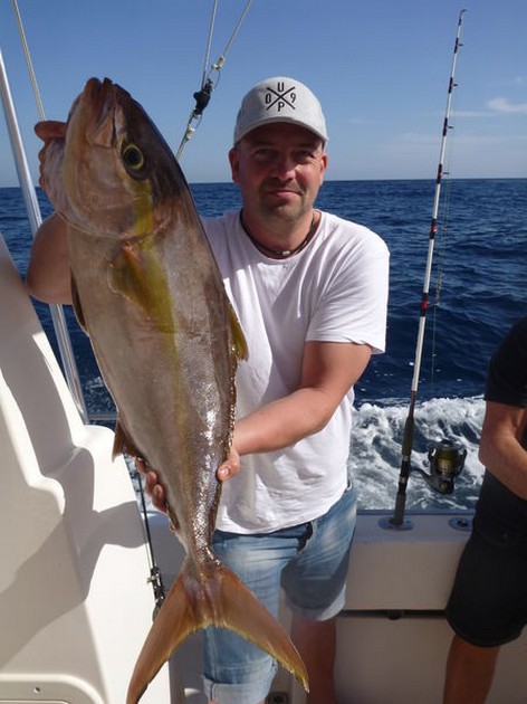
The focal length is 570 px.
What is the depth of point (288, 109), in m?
0.967
